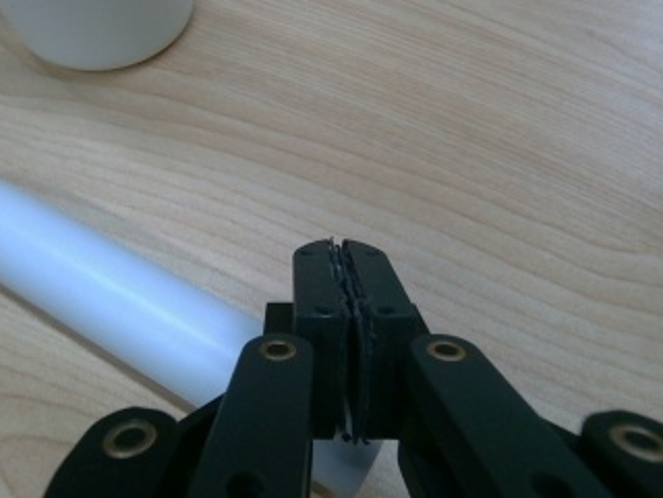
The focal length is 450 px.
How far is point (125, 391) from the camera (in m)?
0.12
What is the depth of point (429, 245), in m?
0.14
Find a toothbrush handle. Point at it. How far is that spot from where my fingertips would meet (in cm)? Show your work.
Where the fingertips would meet: pixel (332, 283), depth ≈ 11.2 cm
Toothbrush handle: pixel (69, 277), depth ≈ 11.9 cm
Forward = object depth - fingertip depth = 11.9 - 11.2 = 0.7 cm
Right of the fingertips ≈ -6.9 cm
Down from the fingertips ≈ -0.1 cm
Distance = √(forward² + right² + down²) = √(0.7² + (-6.9)² + (-0.1)²) = 6.9 cm
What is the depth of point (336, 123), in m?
0.16
